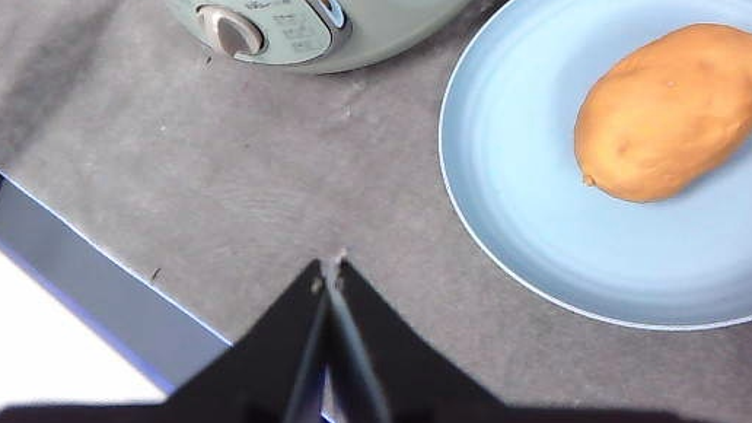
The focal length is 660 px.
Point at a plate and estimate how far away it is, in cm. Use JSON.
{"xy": [691, 260], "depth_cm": 30.3}
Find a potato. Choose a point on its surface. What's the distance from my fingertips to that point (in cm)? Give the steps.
Where the fingertips would meet: at (328, 276), depth ≈ 13.4 cm
Potato: at (669, 114), depth ≈ 27.8 cm
Forward = object depth - fingertip depth = 27.8 - 13.4 = 14.4 cm
Right of the fingertips ≈ 14.4 cm
Down from the fingertips ≈ -4.1 cm
Total distance = √(forward² + right² + down²) = √(14.4² + 14.4² + (-4.1)²) = 20.8 cm
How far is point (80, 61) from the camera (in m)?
0.537
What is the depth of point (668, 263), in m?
0.306
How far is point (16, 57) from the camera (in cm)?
57.2
